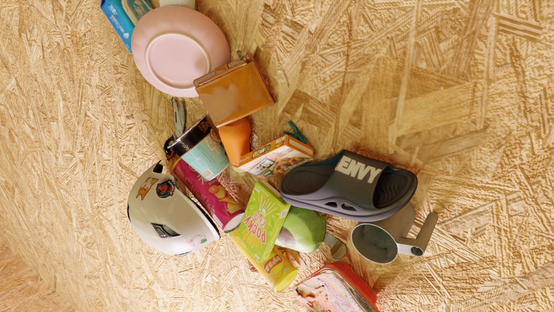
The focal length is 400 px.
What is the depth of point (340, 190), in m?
0.654
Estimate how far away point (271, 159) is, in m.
0.787
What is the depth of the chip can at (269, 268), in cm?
94.3
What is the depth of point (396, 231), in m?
0.644
